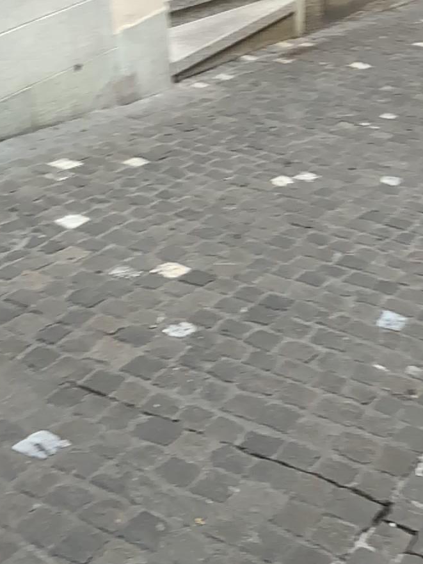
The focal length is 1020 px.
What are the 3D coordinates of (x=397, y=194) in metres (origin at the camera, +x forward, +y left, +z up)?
(4.00, -0.74, 0.35)

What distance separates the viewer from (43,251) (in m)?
3.39

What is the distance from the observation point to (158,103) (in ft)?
15.9

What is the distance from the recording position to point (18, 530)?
7.25 ft

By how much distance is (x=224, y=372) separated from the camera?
2.78 m

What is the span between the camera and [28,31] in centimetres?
428

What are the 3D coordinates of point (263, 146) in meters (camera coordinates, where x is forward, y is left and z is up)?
(4.41, -0.23, 0.59)

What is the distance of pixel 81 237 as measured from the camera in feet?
11.5

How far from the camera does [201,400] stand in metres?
2.66

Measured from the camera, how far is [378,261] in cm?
345

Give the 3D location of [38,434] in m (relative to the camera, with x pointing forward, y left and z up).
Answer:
(2.50, 0.41, -0.36)

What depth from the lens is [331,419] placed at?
2614mm
